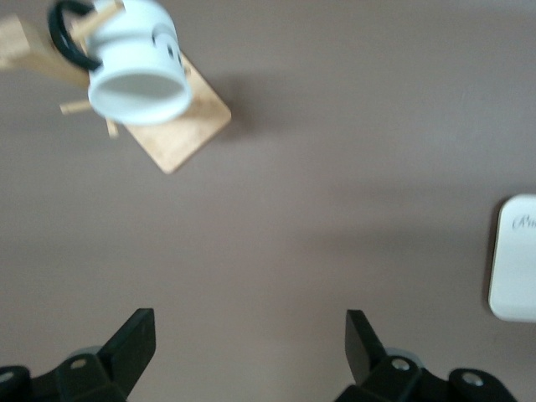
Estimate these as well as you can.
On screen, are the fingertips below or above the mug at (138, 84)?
In the 2D image, the fingertips are below the mug at (138, 84).
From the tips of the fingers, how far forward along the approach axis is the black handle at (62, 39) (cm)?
Roughly 11 centimeters ahead of the tips.
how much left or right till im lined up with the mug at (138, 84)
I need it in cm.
Just about 13 centimeters left.
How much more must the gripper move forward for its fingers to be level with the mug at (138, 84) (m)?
0.19 meters in the pointing direction.
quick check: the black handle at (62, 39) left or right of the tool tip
Left, no doubt.
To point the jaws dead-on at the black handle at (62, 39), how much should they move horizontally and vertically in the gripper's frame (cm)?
Move the gripper 16 centimeters left and 19 centimeters up.
